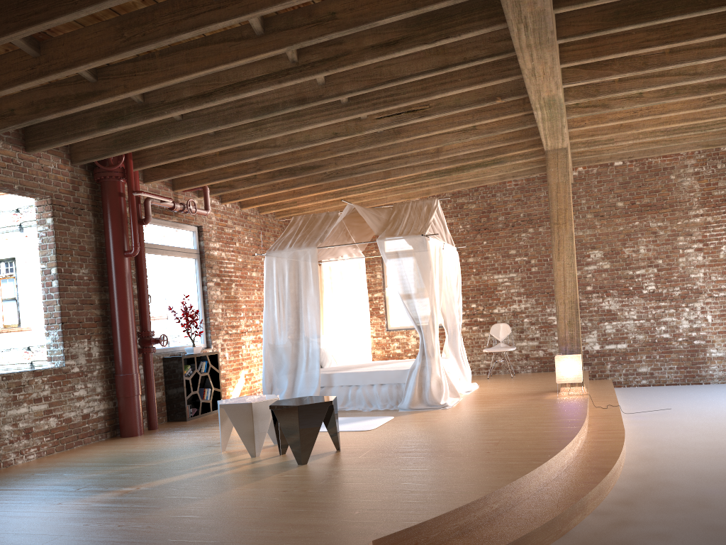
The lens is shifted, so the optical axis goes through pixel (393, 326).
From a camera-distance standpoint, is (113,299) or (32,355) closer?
(113,299)

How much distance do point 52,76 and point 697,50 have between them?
5.76 metres

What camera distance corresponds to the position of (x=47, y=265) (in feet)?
21.8

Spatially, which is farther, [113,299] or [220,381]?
[220,381]

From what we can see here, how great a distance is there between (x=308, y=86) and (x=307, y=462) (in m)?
3.54

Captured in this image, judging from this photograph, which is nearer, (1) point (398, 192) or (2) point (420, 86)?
(2) point (420, 86)

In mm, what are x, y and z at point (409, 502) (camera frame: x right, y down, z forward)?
(99, 1083, 3849)

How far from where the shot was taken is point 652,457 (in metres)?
5.69

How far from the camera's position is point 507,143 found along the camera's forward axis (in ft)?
27.5

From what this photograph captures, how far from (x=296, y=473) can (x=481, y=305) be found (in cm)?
672

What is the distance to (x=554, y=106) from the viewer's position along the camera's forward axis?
6.24 meters

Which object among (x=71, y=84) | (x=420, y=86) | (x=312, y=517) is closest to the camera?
(x=312, y=517)

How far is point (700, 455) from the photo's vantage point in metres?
5.61

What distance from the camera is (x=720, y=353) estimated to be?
987 centimetres

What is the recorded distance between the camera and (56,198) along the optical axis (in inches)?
262

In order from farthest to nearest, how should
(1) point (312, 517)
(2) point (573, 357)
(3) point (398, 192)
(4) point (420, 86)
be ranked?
1. (3) point (398, 192)
2. (2) point (573, 357)
3. (4) point (420, 86)
4. (1) point (312, 517)

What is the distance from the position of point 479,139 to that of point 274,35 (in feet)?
13.8

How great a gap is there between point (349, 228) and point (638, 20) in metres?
4.93

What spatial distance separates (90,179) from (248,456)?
154 inches

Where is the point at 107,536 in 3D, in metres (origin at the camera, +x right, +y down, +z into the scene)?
(-1.67, 1.22, 3.65)

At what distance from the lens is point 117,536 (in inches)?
142

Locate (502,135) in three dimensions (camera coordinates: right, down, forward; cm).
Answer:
(144, -256, 838)

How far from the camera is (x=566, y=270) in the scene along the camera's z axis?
798cm
